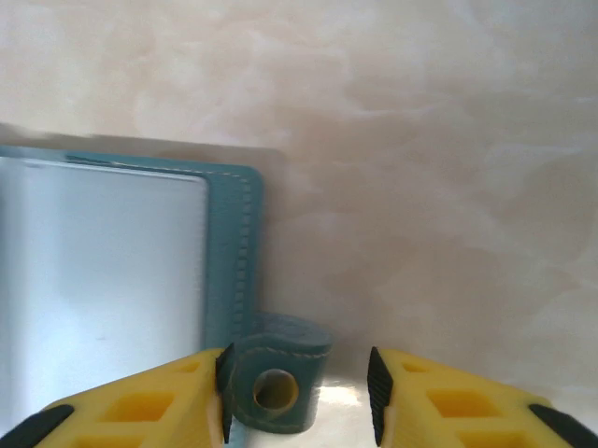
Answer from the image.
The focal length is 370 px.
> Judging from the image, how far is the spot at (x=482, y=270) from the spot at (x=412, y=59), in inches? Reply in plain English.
Between the spot at (x=482, y=270) and the spot at (x=412, y=59), the distance is 2.3 in.
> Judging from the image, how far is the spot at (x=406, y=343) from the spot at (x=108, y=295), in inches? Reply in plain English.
Between the spot at (x=406, y=343) and the spot at (x=108, y=295), the distance is 3.3 in.
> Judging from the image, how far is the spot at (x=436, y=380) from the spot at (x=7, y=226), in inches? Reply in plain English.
Between the spot at (x=436, y=380) and the spot at (x=7, y=226), the distance is 4.6 in.
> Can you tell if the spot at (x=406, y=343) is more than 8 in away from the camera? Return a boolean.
false
